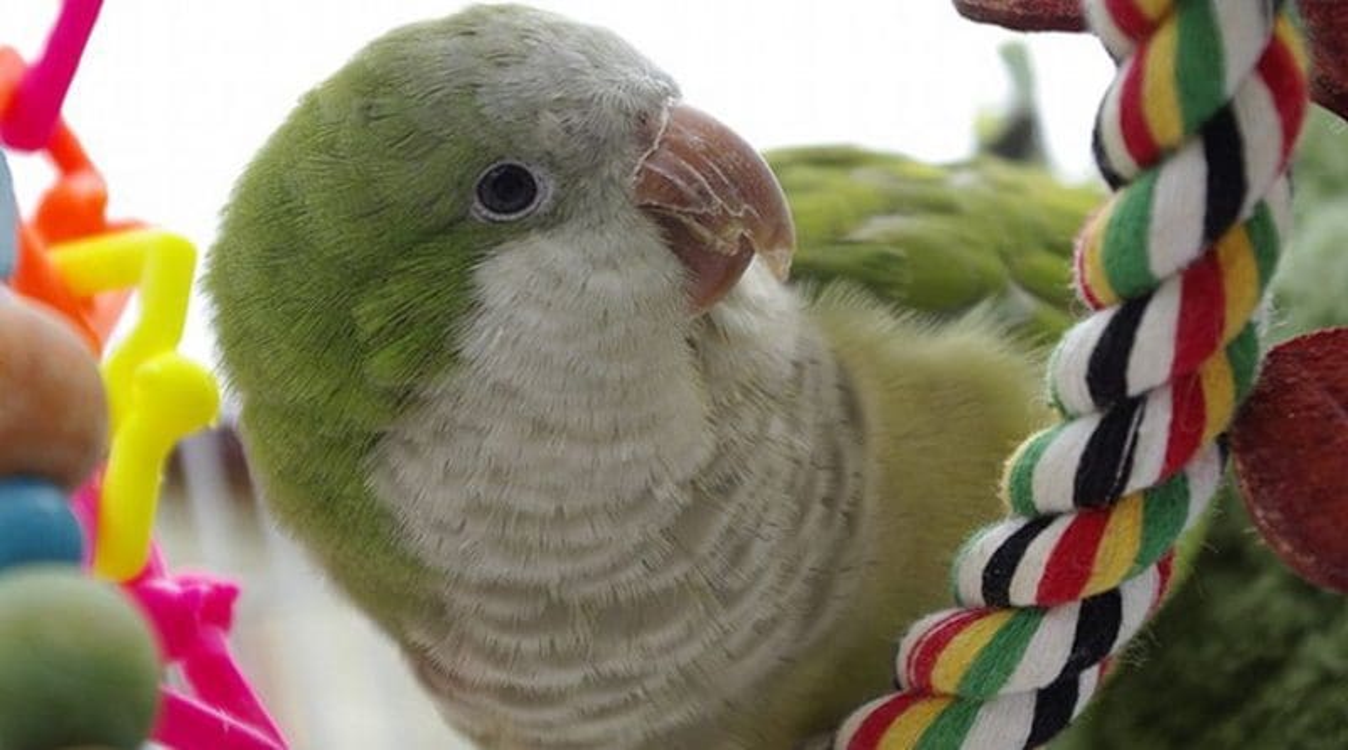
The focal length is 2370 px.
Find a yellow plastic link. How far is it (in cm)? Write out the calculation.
Position in the image: (142, 381)
Edges: (135, 573), (142, 230)
Span in the image = sqrt((142 - 135)^2 + (573 - 230)^2) = 343 px
True span ≈ 3.8 cm
Depth = focal length * true span / span in the image = 2370 * 3.8 / 343 = 26.3 cm
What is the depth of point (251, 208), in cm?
28.6
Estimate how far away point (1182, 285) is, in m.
0.207
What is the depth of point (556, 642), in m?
0.282
